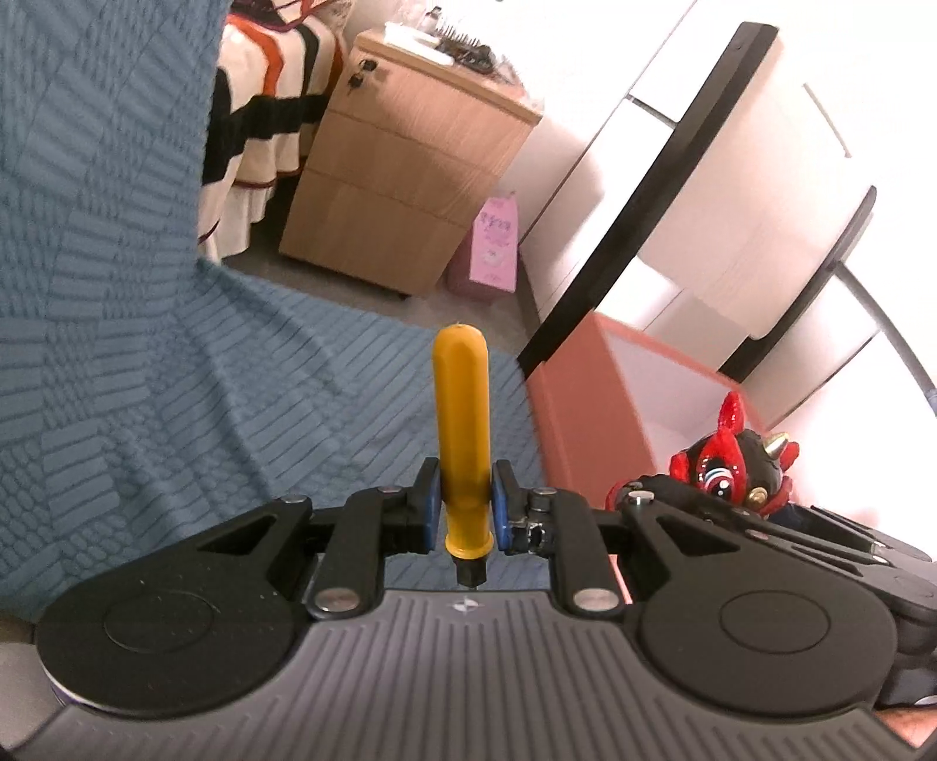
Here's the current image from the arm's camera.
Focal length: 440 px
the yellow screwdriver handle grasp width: 1.4 cm
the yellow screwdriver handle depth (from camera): 11.6 cm
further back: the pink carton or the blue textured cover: the pink carton
